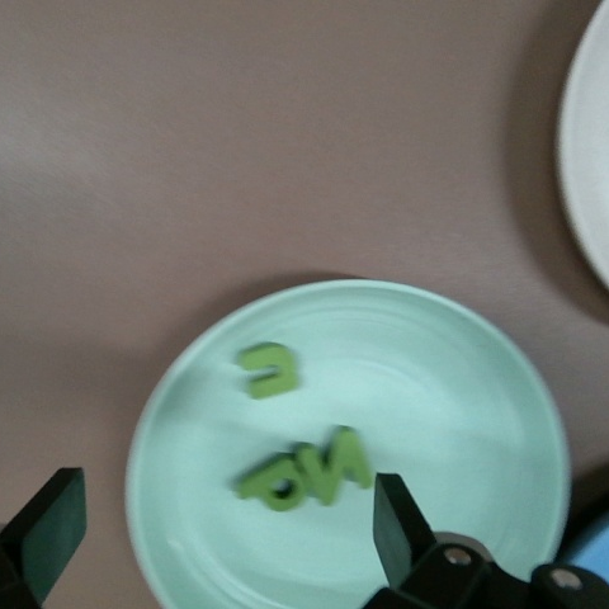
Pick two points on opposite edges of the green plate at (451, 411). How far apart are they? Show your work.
Actual size: about 19.5 cm
Edge pixels: (133, 444), (565, 444)
Size in pixels = 565 - 133 = 432 px
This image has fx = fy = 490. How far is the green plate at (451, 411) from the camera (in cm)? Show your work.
Depth = focal length * actual size / size in pixels = 490 * 19.5 / 432 = 22.1 cm
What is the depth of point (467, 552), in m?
0.10
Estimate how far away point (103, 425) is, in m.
0.24
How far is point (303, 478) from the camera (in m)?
0.23
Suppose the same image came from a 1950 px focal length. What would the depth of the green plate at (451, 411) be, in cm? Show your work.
Depth = focal length * actual size / size in pixels = 1950 * 19.5 / 432 = 88.0 cm
